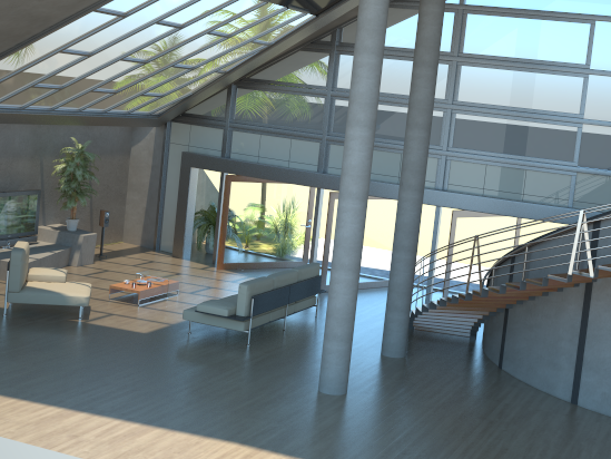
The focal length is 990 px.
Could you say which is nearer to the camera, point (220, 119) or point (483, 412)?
point (483, 412)

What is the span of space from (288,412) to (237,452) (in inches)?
60.0

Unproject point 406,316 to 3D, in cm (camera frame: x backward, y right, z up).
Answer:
(-1493, 153, -132)

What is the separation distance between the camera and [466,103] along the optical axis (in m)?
18.2

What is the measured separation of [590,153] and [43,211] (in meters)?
10.8

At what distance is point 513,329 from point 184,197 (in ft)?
29.9

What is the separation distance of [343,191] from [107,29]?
485 cm

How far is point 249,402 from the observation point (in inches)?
483

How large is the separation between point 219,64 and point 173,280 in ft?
14.1

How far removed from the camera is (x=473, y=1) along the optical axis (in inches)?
709

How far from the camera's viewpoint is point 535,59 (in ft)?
57.8

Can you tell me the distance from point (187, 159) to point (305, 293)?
19.3 ft

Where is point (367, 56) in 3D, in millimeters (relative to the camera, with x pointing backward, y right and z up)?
(-12263, 779, 2167)

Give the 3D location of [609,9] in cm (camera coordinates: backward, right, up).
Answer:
(-1710, 542, 393)

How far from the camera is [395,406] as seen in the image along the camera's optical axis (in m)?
12.6

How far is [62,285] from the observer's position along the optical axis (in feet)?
51.9

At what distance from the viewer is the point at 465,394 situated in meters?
13.4

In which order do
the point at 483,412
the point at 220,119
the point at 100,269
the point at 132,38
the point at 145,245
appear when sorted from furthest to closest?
the point at 145,245 → the point at 220,119 → the point at 100,269 → the point at 132,38 → the point at 483,412

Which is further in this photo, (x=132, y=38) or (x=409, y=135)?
(x=132, y=38)

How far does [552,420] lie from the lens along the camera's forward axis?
12564 mm

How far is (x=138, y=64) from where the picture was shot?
17175mm

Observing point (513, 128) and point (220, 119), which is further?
point (220, 119)

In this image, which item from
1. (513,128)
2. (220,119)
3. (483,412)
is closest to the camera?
(483,412)
